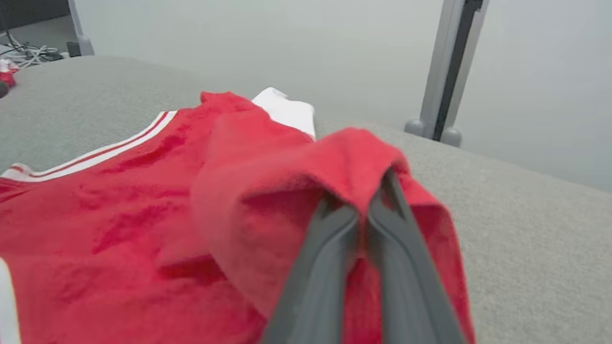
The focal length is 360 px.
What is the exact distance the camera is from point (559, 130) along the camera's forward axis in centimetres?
57.2

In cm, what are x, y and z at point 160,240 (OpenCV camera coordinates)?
(-9.6, 4.5, 26.0)

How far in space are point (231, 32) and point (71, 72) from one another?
1.185ft

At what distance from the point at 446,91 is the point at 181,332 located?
62.0 centimetres

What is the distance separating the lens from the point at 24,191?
292mm

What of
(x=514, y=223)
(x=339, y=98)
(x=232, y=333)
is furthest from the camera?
(x=339, y=98)

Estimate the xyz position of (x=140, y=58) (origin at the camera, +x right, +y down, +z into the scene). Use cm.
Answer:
(-43.6, -30.4, 99.8)

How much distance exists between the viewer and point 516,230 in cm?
27.6

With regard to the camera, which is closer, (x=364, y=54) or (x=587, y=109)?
(x=587, y=109)

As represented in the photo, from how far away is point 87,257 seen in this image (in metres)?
0.244

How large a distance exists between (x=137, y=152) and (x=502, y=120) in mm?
594

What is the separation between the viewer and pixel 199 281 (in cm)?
23.4

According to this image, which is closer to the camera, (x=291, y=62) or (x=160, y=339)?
(x=160, y=339)

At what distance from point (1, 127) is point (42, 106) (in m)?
0.052

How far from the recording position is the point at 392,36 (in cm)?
63.9

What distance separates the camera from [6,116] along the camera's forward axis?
1.351 feet

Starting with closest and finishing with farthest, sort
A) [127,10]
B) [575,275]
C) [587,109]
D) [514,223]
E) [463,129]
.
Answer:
[575,275]
[514,223]
[587,109]
[463,129]
[127,10]

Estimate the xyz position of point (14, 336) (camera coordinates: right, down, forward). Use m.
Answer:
(-0.148, 0.084, 0.204)

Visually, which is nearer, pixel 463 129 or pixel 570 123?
pixel 570 123

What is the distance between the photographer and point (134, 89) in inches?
19.33

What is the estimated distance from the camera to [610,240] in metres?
0.269

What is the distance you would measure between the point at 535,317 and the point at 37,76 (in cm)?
64.0

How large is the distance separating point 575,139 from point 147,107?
2.219ft
